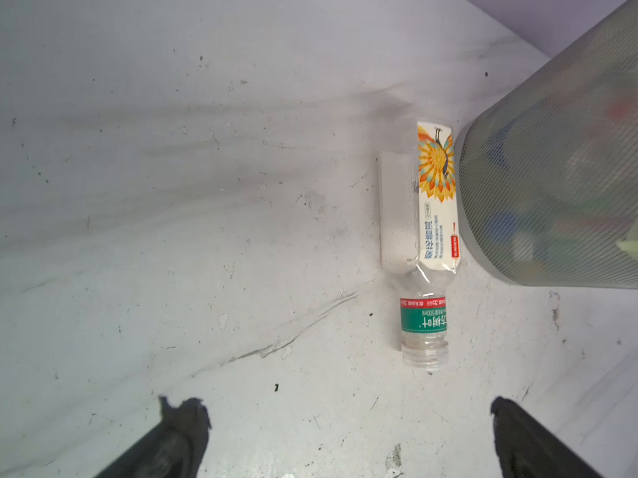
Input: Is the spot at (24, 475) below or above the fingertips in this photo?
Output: In the photo, the spot at (24, 475) is below the fingertips.
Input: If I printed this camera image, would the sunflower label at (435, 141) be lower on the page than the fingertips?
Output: No.
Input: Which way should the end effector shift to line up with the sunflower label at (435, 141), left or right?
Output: right
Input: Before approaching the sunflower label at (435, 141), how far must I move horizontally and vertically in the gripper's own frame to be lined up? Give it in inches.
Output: Shift 3 in right and 2 in up.
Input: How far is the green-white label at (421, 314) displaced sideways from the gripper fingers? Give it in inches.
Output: About 2 in right.
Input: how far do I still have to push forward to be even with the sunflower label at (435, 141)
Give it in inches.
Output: Looks like 8 in.
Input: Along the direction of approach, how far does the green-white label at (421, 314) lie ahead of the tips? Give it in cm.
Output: 13 cm ahead.
